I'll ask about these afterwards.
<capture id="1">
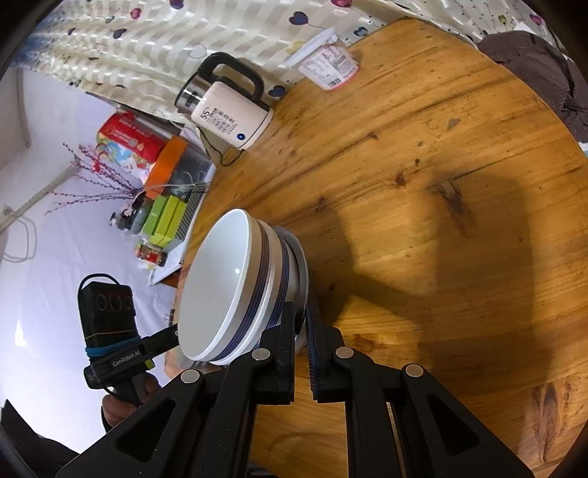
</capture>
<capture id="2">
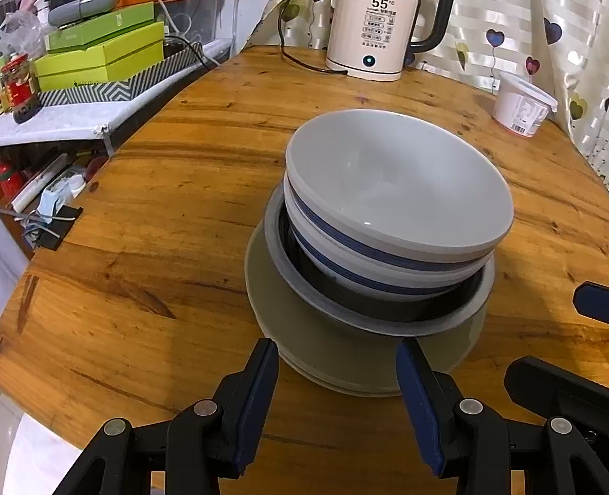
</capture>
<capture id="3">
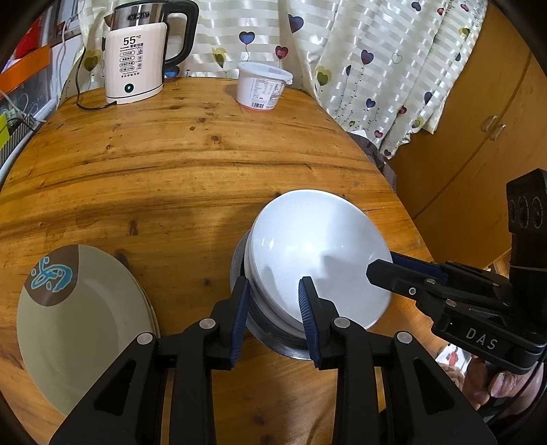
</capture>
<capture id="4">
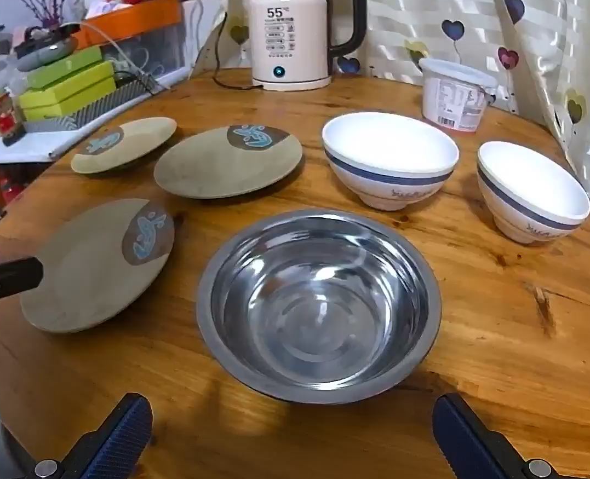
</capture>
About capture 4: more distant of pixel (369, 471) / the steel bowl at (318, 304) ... steel bowl at (318, 304)
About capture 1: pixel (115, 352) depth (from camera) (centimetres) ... 13.0
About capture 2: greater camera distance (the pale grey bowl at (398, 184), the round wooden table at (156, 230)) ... round wooden table
